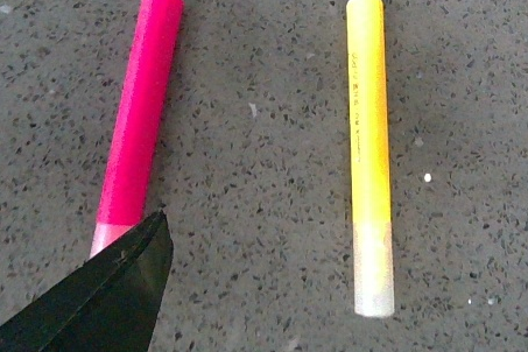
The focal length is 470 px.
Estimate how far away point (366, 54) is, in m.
0.188
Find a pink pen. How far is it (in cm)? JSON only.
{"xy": [150, 55], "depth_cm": 17.7}
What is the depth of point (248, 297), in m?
0.175
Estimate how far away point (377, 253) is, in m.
0.172
